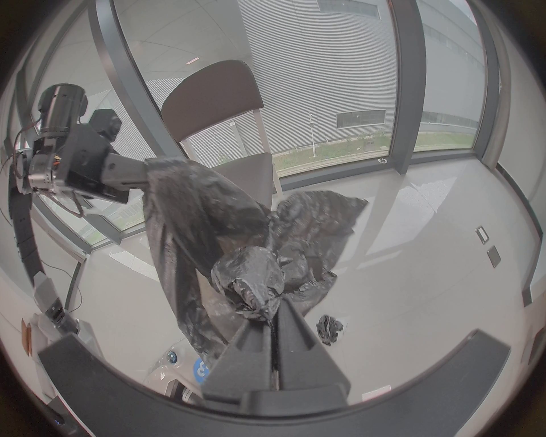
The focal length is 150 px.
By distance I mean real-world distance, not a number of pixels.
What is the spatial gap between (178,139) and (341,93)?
0.815 m

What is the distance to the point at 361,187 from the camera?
2.469 ft

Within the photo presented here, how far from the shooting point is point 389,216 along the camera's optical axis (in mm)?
602

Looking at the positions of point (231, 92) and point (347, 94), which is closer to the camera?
point (231, 92)

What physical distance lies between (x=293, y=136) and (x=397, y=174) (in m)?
0.691

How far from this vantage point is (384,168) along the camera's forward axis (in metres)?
0.783

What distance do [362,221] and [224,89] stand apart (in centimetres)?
77.7

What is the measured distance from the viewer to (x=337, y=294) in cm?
50.5

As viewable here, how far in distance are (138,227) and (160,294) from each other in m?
0.857

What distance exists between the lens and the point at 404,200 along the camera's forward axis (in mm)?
614

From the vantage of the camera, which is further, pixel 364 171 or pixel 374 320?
pixel 364 171

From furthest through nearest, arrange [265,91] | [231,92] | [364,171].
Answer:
[364,171] → [265,91] → [231,92]

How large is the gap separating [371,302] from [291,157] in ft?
2.843

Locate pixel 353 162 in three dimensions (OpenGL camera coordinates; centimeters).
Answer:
(53.8, 36.6, -85.1)

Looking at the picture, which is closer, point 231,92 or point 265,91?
point 231,92

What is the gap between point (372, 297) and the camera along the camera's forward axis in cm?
45.1

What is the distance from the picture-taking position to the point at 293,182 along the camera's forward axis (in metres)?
0.898

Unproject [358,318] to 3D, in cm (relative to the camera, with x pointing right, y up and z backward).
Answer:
(32.0, -36.6, -42.7)

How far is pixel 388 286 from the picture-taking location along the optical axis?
44.6 centimetres

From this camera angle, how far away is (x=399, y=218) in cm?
57.4

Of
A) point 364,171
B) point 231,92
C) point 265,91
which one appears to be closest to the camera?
point 231,92

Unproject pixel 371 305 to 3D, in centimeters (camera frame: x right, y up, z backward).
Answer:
(37.6, -32.5, -43.5)

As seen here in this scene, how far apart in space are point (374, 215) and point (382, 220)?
4.3cm
